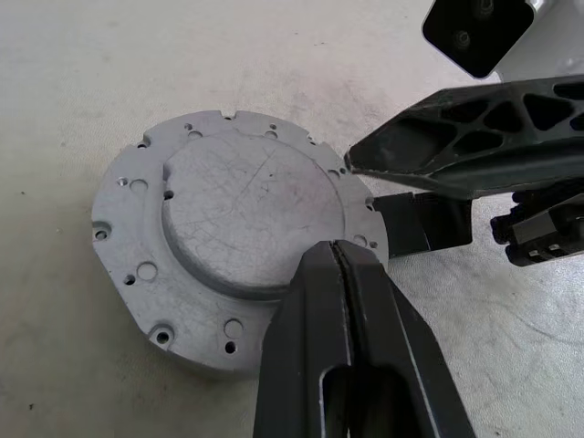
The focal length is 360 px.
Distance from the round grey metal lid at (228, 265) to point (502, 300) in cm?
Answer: Approx. 12.6 centimeters
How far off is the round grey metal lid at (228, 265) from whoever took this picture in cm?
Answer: Approx. 9.4 centimeters
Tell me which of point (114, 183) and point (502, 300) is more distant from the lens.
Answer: Point (502, 300)
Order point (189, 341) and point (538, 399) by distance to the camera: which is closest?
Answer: Point (189, 341)
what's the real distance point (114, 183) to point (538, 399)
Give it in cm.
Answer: Approx. 16.5 centimeters
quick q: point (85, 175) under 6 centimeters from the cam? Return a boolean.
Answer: False
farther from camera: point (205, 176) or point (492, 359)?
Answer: Point (492, 359)
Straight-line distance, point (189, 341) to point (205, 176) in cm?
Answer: Approx. 4.7 centimeters
